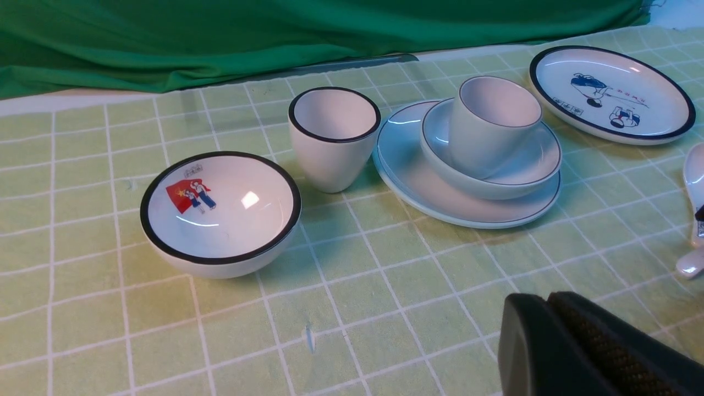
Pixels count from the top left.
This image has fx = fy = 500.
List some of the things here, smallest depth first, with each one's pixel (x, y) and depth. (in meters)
- white bowl: [222, 214]; 0.405 m
- white bowl: [524, 172]; 0.440 m
- white cup: [334, 131]; 0.445 m
- white cup: [491, 117]; 0.445 m
- white plate: [399, 159]; 0.477 m
- green cloth: [46, 45]; 0.496 m
- white plate: [604, 94]; 0.605 m

